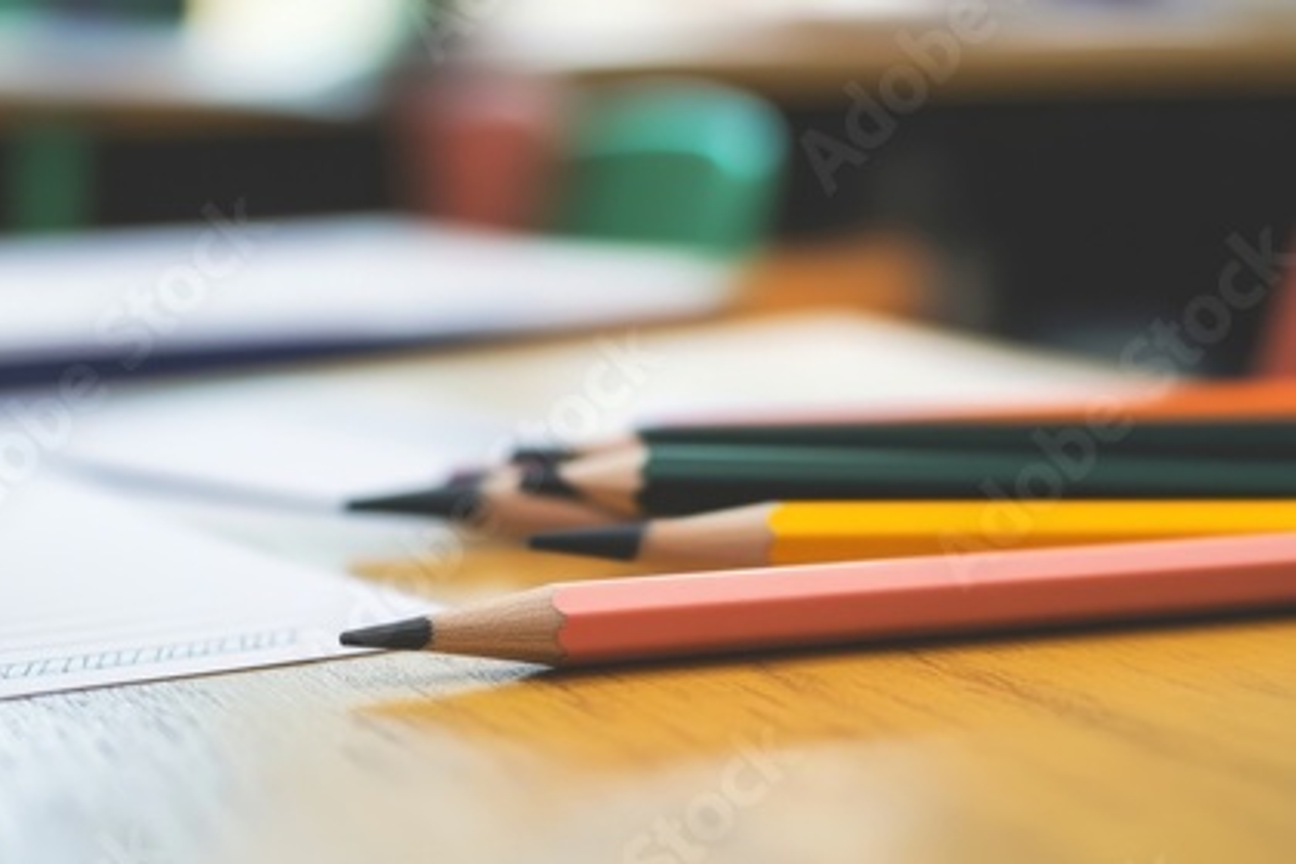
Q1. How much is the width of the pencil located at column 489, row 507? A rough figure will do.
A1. 7 mm

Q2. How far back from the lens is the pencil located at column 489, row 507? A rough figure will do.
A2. 326 mm

